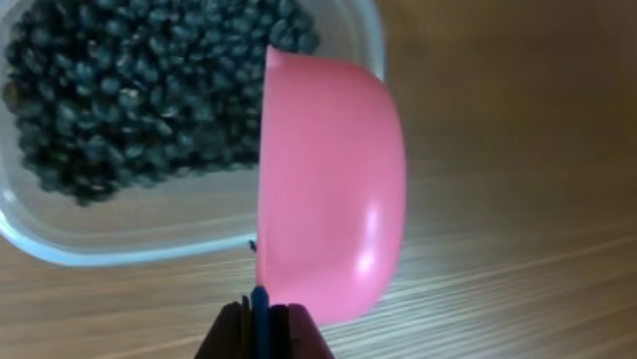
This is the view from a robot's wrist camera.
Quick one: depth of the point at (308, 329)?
Around 0.082 m.

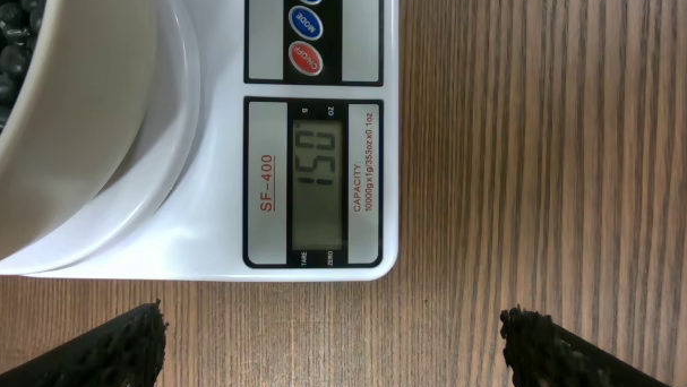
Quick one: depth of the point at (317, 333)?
Around 0.167 m.

